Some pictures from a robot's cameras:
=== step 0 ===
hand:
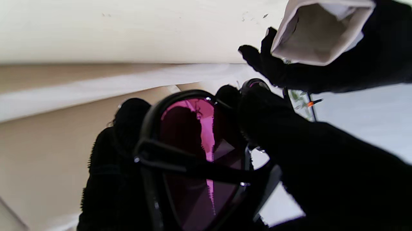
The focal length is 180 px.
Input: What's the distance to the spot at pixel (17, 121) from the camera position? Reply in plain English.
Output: Measured from the camera, the spot at pixel (17, 121) is 29.0 cm away.
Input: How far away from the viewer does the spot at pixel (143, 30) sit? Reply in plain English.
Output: The camera depth at the spot at pixel (143, 30) is 31.4 cm.
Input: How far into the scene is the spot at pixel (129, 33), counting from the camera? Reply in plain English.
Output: The distance between the lens and the spot at pixel (129, 33) is 31.0 cm.
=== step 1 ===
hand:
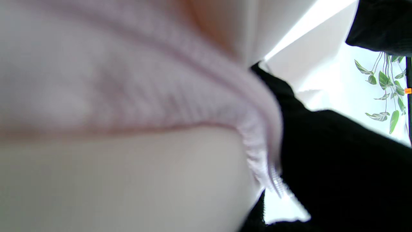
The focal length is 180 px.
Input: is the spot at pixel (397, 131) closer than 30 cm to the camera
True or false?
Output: false
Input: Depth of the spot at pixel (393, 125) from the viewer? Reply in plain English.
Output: The photo places the spot at pixel (393, 125) at a depth of 69.2 cm.
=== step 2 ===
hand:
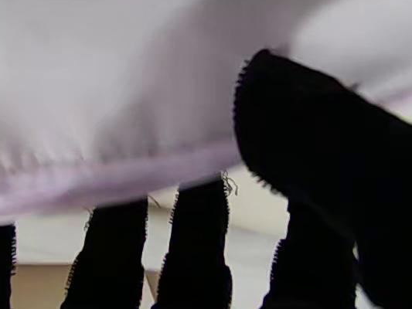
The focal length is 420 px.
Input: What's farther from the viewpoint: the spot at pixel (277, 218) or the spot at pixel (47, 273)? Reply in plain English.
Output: For the spot at pixel (277, 218) versus the spot at pixel (47, 273), the deeper object is the spot at pixel (277, 218).
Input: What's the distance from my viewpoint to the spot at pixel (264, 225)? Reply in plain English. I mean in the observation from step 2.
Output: The distance between the lens and the spot at pixel (264, 225) is 58.0 cm.
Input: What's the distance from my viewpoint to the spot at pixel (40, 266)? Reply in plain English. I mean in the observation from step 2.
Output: The spot at pixel (40, 266) appears at a camera distance of 37.2 cm.
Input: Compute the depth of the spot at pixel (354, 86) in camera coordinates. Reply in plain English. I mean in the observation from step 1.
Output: Measured from the camera, the spot at pixel (354, 86) is 64.2 cm away.
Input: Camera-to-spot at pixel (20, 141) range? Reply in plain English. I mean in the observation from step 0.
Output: The distance between the camera and the spot at pixel (20, 141) comes out to 28.4 cm.
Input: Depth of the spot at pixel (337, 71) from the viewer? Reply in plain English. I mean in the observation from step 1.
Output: The z-distance from the camera to the spot at pixel (337, 71) is 62.8 cm.
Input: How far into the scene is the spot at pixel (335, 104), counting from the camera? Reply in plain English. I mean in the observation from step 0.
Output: Seen from the camera, the spot at pixel (335, 104) lies at a depth of 101.6 cm.
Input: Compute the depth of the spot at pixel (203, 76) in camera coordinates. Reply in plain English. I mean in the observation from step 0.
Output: The distance from the camera to the spot at pixel (203, 76) is 58.2 cm.
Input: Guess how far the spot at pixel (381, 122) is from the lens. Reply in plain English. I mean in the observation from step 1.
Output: The spot at pixel (381, 122) is at a depth of 66.6 cm.
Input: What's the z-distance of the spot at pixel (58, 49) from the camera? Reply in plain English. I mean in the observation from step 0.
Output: Looking through the camera, the spot at pixel (58, 49) is about 29.5 cm away.
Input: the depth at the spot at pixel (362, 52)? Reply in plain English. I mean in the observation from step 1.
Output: The spot at pixel (362, 52) appears at a camera distance of 67.7 cm.
